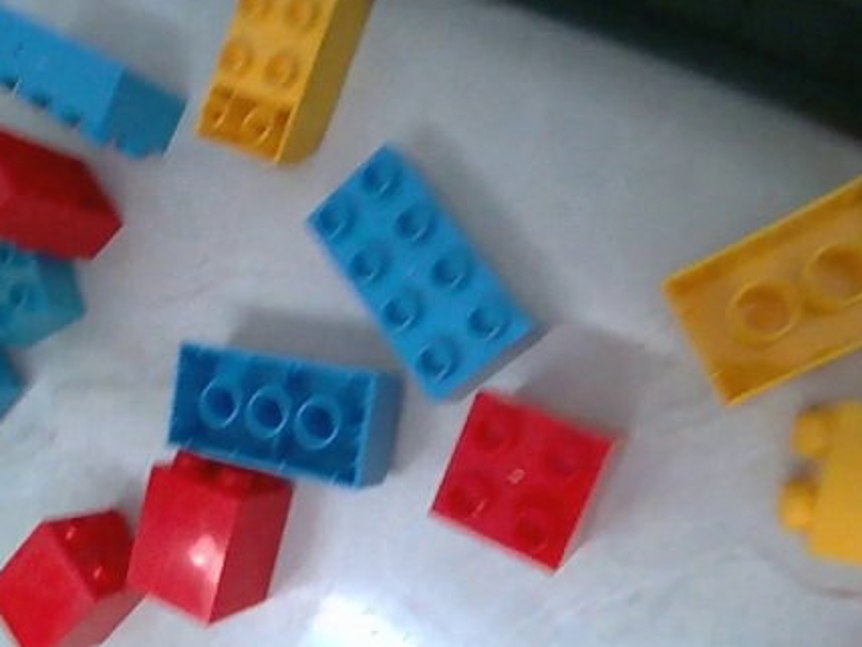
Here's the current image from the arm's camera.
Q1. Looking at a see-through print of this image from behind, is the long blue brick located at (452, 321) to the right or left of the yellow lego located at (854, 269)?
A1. Right.

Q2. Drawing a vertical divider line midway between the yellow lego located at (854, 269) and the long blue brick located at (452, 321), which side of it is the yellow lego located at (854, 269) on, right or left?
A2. Right.

